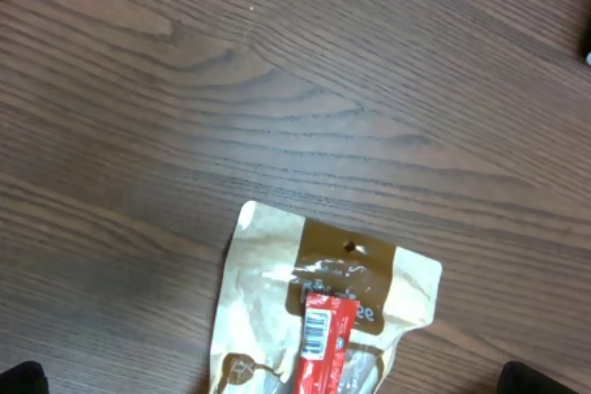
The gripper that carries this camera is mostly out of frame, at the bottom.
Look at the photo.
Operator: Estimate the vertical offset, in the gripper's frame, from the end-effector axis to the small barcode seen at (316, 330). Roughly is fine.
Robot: Go 0.10 m down.
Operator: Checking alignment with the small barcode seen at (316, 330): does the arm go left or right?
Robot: From what I can see, right.
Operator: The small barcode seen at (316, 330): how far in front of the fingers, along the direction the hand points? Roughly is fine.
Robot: Approx. 0.14 m.
